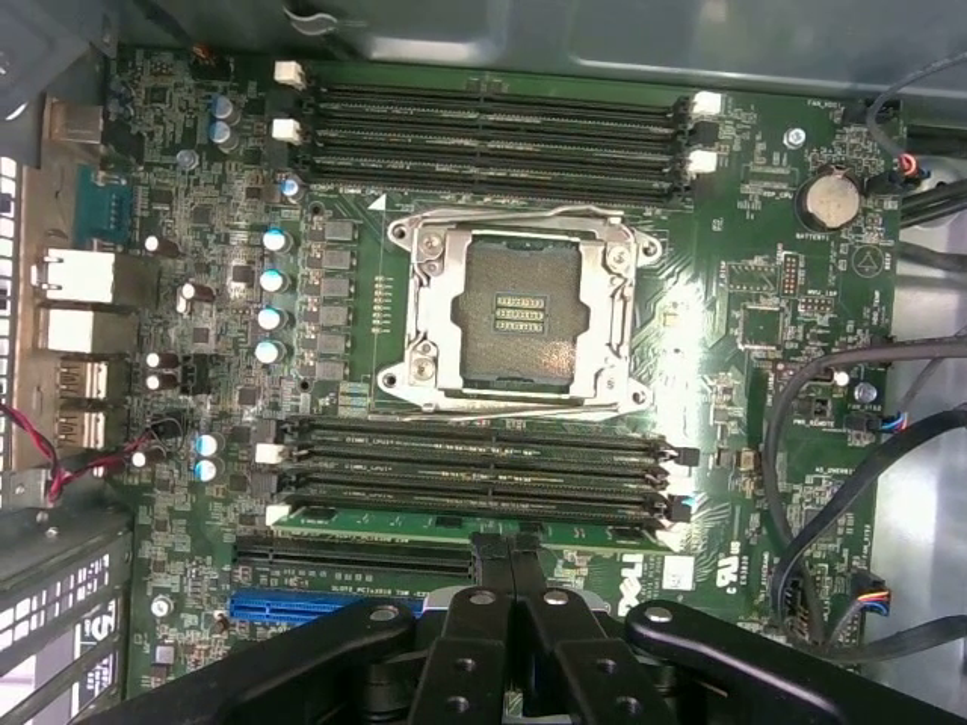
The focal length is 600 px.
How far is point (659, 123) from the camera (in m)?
0.222
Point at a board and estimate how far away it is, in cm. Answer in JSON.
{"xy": [750, 293], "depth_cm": 22.7}
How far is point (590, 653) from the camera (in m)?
0.084
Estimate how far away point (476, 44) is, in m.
0.215
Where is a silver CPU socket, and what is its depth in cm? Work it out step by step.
Location: (522, 295)
Opposite edges: (408, 309), (631, 312)
Apparent size = sqrt((631 - 408)^2 + (312 - 309)^2) = 223 px
Physical size: about 8.4 cm
Depth = focal length * physical size / apparent size = 600 * 8.4 / 223 = 22.6 cm
